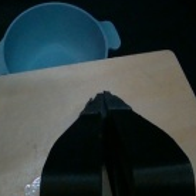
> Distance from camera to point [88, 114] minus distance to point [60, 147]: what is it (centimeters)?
2.4
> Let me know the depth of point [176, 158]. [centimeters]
7.8
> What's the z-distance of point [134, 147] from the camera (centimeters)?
8.6
